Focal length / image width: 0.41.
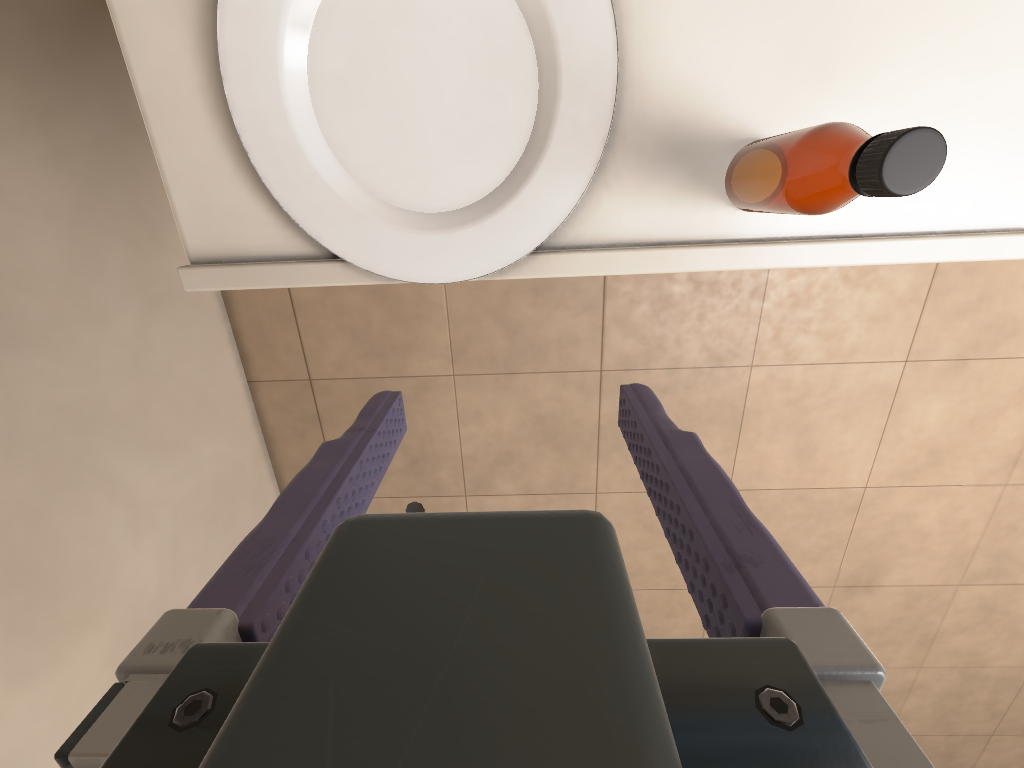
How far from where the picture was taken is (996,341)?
1284 millimetres

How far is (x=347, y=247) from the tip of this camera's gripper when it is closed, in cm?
23.4

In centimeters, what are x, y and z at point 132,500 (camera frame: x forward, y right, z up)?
(97.3, -83.4, -25.6)

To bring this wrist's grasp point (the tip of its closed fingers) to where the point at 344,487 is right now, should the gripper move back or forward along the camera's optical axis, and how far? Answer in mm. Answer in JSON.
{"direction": "back", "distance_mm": 56}

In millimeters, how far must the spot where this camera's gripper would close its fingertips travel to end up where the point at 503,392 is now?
1212

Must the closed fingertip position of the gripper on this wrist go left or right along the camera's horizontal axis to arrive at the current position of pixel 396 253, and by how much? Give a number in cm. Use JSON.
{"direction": "left", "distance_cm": 8.7}

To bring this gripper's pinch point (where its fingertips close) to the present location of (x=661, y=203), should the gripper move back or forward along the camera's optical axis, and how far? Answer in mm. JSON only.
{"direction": "forward", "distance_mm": 164}

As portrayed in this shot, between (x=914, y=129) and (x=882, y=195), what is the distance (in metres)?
0.027

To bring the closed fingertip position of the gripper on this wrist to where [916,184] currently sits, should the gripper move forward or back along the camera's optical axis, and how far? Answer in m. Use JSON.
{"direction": "forward", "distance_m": 0.029}

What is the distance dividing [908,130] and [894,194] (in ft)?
0.083

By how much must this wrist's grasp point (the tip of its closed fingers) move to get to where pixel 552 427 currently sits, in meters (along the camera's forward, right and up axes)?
(1.255, 0.131, -0.131)

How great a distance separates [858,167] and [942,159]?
2.9cm

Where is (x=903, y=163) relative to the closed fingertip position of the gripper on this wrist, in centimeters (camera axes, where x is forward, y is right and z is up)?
(2.5, 17.2, 10.5)

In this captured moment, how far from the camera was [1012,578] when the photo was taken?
64.00 inches

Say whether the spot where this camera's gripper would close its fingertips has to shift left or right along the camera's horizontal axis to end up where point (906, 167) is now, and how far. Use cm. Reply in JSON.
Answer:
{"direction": "right", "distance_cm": 17.4}

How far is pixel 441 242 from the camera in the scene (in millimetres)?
332

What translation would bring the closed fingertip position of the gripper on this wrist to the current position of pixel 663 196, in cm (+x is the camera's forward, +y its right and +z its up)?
(16.2, 11.3, 14.9)

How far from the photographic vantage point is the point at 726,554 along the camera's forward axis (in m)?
0.085

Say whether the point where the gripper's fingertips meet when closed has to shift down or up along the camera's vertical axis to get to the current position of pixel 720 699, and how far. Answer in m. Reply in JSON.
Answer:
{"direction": "down", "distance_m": 0.027}

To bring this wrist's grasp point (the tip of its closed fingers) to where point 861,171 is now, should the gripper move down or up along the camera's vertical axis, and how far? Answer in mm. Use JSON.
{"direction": "up", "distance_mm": 108}
